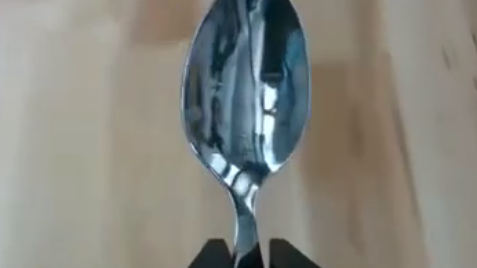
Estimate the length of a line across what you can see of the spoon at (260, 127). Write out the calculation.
True span: about 2.9 cm
Endpoints: (184, 127), (303, 127)
Span in pixels = 303 - 184 = 119 px
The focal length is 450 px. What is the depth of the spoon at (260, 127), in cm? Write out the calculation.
Distance from the camera = focal length * true span / span in pixels = 450 * 2.9 / 119 = 11.0 cm
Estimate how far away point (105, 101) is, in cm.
21.8
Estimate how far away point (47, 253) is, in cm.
19.5
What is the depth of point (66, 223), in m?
0.199
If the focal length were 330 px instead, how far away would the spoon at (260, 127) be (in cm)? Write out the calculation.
Distance from the camera = focal length * true span / span in pixels = 330 * 2.9 / 119 = 8.0 cm
